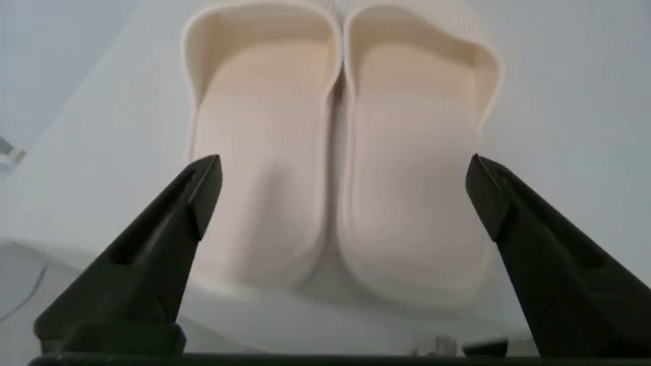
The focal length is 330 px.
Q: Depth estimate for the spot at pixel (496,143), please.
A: 224 millimetres
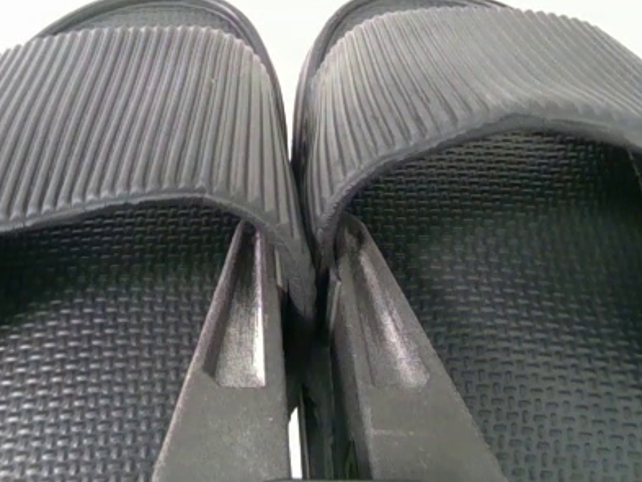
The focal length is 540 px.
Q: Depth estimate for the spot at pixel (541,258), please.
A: 139 millimetres
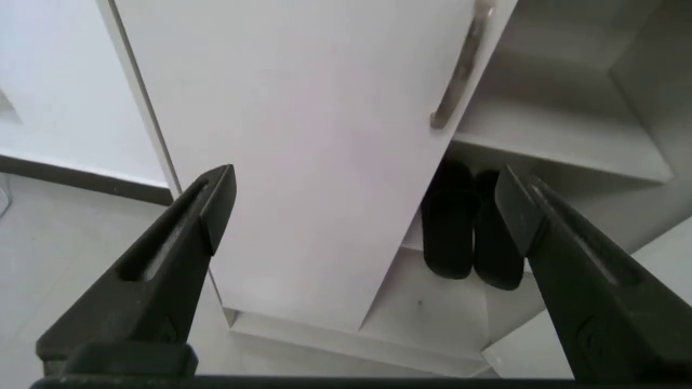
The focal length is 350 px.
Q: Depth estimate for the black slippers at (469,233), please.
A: 457 millimetres
